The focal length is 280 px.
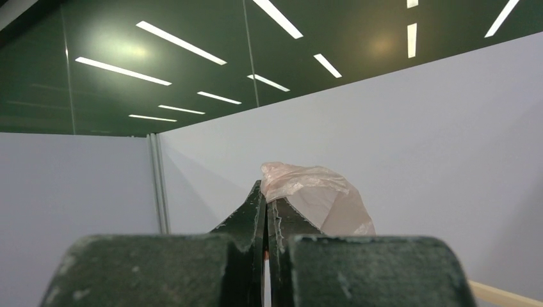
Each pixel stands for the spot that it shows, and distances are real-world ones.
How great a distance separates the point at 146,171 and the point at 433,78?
2.929 ft

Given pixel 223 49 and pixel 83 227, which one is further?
pixel 223 49

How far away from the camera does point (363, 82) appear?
0.641 meters

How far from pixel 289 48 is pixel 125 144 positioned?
672 mm

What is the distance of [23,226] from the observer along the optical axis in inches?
25.96

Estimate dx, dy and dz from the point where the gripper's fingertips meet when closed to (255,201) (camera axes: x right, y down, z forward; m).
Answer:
(-0.004, 0.002, -0.040)

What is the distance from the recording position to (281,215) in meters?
0.093

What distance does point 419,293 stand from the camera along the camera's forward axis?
2.9cm

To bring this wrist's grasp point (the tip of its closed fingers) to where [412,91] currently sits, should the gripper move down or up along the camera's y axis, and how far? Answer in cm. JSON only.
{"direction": "up", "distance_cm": 15.4}

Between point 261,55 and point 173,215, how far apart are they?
0.693 m

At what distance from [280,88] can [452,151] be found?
2.153 feet

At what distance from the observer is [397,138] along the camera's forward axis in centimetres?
61.6

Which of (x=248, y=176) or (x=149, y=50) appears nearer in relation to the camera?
(x=248, y=176)

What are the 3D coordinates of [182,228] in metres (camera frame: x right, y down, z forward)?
(-0.300, 0.251, 0.941)

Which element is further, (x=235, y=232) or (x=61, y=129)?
(x=61, y=129)

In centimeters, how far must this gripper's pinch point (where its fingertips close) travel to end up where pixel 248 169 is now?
65.5

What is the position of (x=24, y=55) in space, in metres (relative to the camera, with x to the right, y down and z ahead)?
(-2.006, -0.811, 2.245)

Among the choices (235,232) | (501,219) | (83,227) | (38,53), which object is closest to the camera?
(235,232)

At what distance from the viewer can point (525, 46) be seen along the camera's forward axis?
504mm

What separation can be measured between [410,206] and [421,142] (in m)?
0.145

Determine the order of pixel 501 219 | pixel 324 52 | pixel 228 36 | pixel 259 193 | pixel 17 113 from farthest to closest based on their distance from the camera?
1. pixel 17 113
2. pixel 228 36
3. pixel 324 52
4. pixel 501 219
5. pixel 259 193

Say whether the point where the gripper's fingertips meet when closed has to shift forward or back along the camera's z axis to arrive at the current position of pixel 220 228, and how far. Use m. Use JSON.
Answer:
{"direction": "back", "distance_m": 0.068}

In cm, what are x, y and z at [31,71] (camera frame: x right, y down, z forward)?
(-194.3, -67.8, 223.6)

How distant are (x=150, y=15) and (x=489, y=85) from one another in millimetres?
1675

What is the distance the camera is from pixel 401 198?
62.2cm

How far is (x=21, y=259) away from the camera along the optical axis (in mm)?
649

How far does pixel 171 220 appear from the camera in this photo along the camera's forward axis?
0.962m
